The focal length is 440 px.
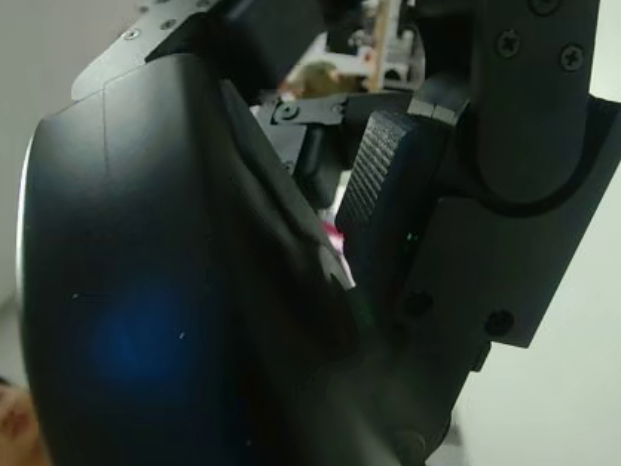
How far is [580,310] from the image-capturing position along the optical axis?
0.344 metres

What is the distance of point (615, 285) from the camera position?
0.298 m

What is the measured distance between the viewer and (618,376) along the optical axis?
29.4 cm

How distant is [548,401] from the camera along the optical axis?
1.295 feet

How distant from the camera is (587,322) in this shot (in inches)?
13.13

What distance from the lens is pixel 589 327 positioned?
331 mm

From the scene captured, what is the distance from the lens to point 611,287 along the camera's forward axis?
30.4 cm

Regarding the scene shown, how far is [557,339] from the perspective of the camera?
380 mm

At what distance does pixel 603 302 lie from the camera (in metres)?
0.313
